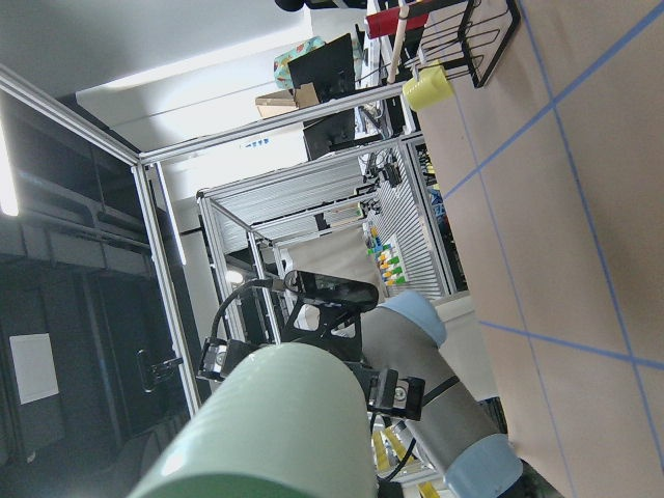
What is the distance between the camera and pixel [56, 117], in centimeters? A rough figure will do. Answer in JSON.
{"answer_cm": 112}
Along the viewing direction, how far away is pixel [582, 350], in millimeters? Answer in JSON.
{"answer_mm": 869}
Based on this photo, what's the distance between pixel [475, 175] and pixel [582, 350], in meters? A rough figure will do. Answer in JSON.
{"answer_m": 0.48}
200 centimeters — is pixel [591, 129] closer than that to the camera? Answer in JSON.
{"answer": true}
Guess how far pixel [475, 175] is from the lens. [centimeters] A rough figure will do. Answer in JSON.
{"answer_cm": 117}
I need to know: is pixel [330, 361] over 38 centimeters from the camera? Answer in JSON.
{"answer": false}
